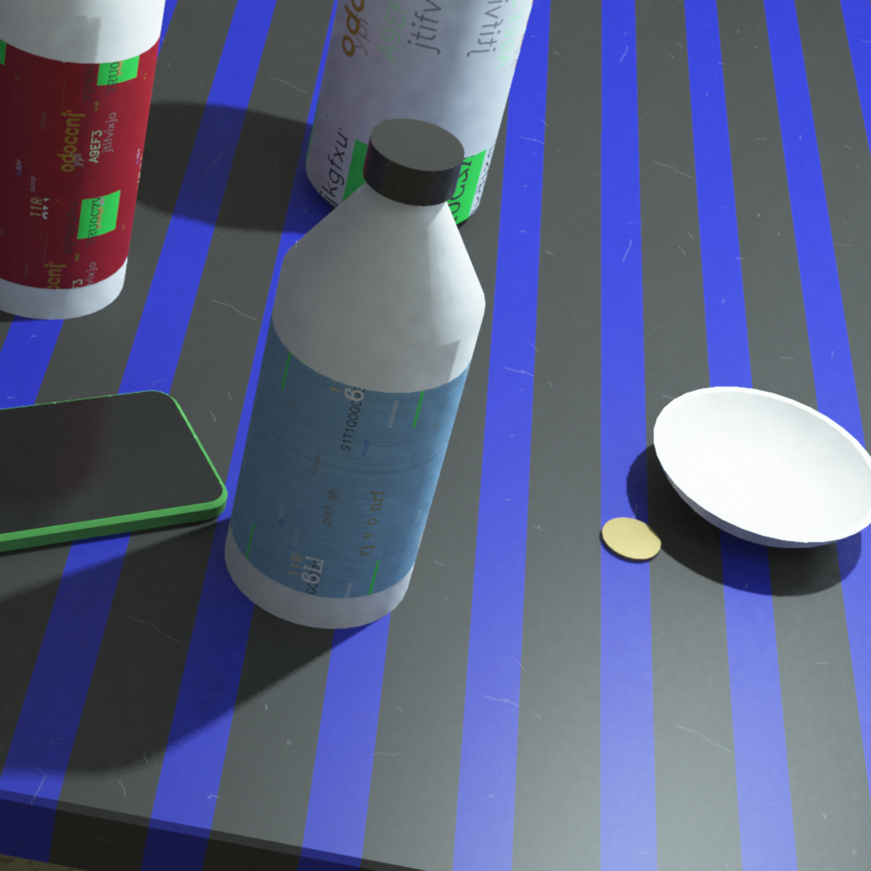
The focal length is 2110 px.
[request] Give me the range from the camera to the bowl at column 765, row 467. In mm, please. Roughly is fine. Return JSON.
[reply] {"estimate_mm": 860}
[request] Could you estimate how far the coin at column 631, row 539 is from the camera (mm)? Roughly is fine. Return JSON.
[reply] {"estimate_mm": 809}
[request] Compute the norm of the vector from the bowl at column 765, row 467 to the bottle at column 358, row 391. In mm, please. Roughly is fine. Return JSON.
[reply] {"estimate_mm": 247}
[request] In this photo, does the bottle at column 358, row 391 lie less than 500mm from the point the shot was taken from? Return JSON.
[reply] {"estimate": false}
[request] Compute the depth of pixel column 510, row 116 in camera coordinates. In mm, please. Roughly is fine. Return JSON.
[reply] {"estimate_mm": 1049}
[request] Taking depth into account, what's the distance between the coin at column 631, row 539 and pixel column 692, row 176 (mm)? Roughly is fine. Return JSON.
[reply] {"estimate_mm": 291}
